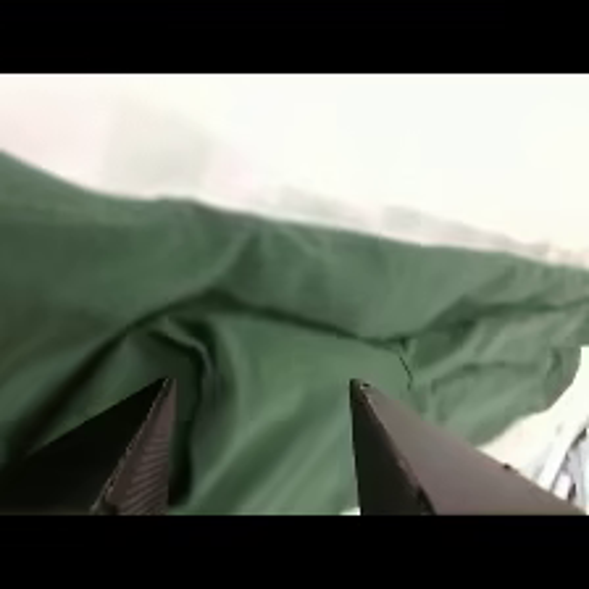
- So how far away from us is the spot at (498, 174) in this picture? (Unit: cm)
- It's about 39 cm away.
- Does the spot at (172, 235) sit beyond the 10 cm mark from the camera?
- yes
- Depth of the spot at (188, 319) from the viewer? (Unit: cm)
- About 22 cm from the camera.
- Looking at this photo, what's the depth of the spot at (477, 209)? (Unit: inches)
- Around 15 in.
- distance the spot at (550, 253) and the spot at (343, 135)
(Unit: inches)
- They're about 14 in apart.
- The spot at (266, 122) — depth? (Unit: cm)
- The camera is 23 cm from the spot at (266, 122).
